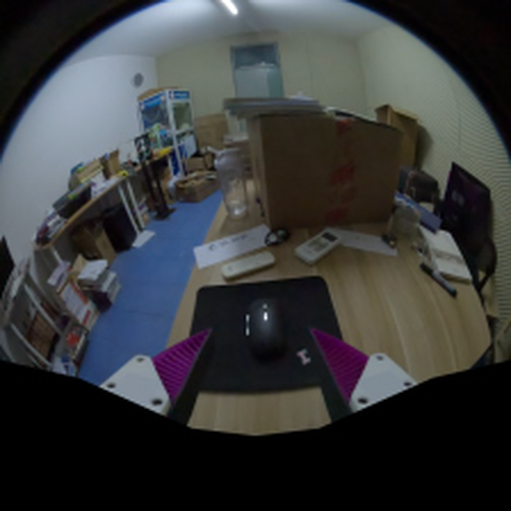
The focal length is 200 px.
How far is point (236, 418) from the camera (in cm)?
20.6
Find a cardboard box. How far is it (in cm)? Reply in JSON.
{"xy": [309, 169], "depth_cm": 43.3}
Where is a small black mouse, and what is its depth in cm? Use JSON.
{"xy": [265, 322], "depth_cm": 28.7}
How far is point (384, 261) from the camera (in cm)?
41.3
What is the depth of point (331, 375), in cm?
8.4
